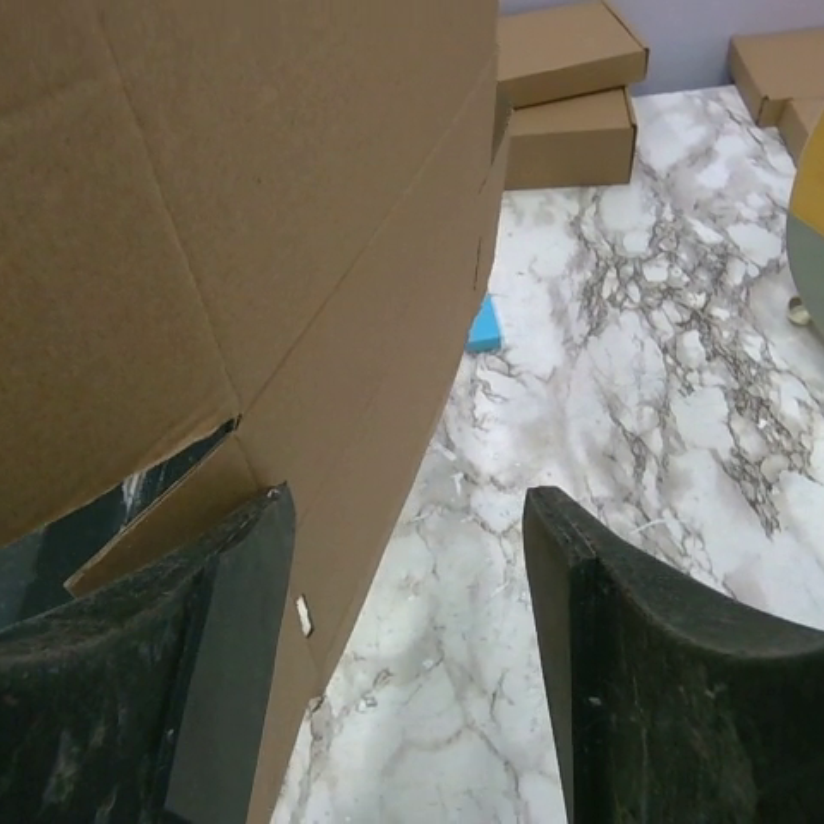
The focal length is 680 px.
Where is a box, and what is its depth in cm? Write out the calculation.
Position in the image: (575, 141)
Opposite edges: (568, 101), (573, 186)
Span in pixels = √((573 − 568)² + (186 − 101)²) = 85 px
True span ≈ 8.0 cm
Depth = focal length × true span ÷ span in pixels = 680 × 8.0 ÷ 85 = 64.0 cm
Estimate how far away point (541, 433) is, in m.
0.503
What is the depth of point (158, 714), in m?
0.076
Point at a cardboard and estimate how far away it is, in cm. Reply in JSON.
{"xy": [800, 64], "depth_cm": 70.7}
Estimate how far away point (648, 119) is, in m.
0.734
